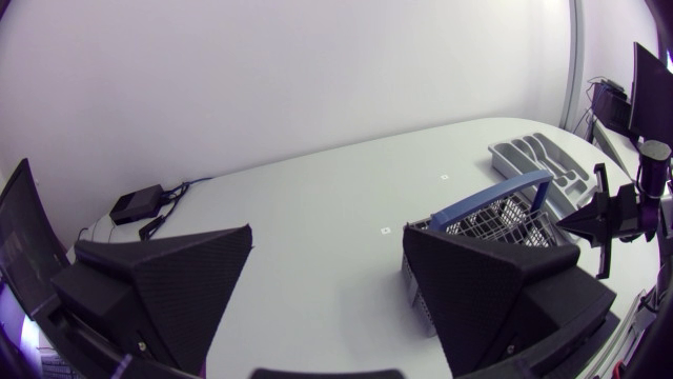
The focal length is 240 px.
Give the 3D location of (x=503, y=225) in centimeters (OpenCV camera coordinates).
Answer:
(26.1, 8.0, 27.5)

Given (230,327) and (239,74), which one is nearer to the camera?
(230,327)

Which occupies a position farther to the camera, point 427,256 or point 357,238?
point 357,238

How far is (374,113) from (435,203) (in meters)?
0.368

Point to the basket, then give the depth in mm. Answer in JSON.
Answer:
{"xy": [494, 220], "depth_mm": 290}

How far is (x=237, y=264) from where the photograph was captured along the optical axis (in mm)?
86

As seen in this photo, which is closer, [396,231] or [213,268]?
[213,268]

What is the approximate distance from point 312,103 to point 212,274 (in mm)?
667

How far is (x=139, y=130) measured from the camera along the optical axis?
612mm

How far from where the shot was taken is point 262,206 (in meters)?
0.599

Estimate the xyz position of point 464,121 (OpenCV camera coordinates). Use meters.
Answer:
(0.542, -0.196, 0.813)

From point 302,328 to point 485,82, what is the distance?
0.979m

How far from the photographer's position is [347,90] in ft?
2.249

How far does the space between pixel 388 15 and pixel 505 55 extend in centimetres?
54.6

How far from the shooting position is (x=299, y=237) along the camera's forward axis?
498mm

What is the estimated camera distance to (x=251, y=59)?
0.584 meters

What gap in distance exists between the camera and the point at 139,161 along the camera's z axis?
0.672 m

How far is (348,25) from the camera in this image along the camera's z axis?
57.4 cm
